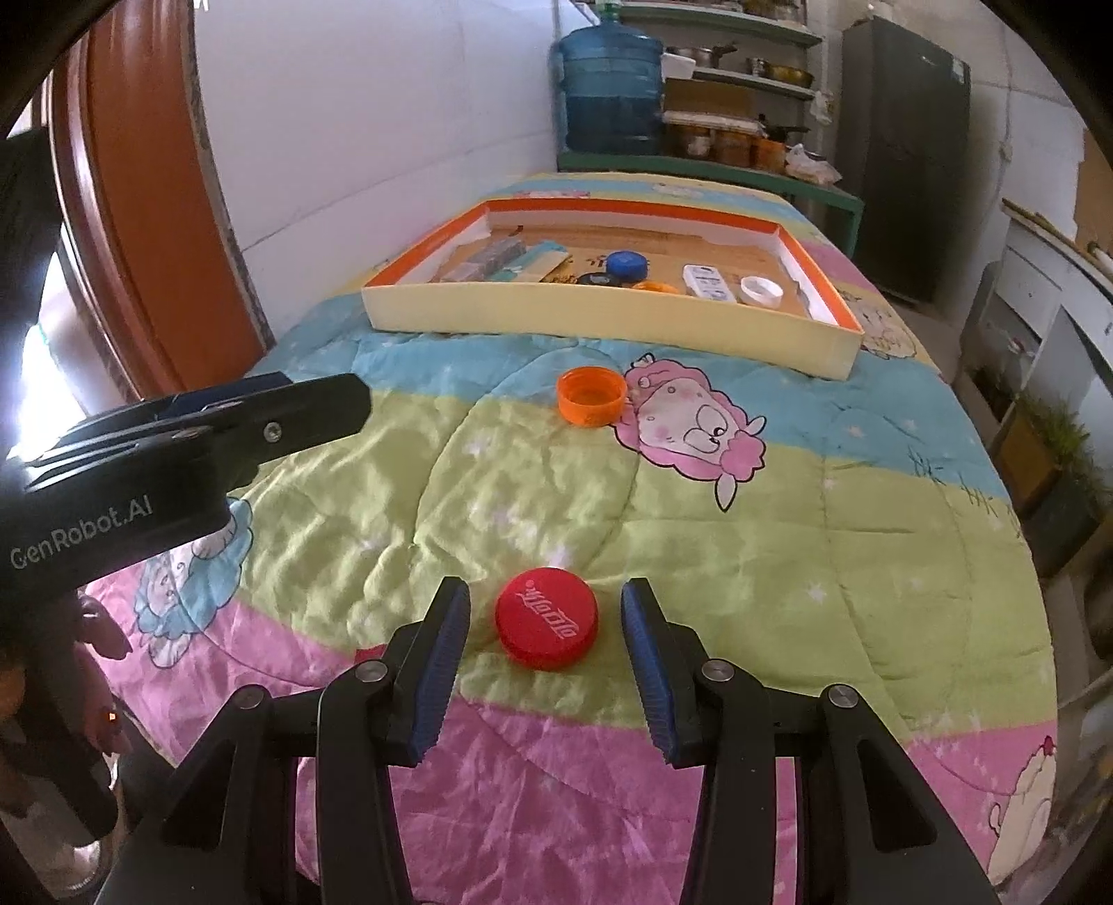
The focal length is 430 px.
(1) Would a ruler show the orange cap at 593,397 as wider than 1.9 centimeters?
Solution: Yes.
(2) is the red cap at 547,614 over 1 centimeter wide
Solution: Yes.
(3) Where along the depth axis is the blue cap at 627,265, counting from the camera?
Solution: That's 26.6 centimeters.
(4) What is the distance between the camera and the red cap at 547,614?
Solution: Depth: 11.6 centimeters.
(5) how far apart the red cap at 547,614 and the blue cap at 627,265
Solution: Close to 24.3 centimeters.
